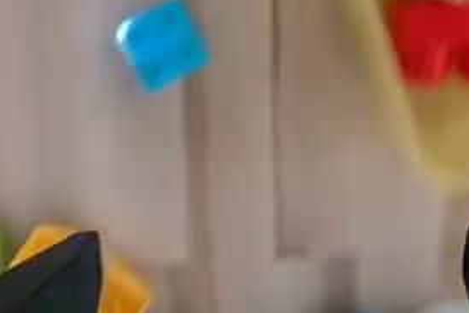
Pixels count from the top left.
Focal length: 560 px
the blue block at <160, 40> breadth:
3.3 cm.
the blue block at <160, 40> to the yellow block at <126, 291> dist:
11.9 cm.
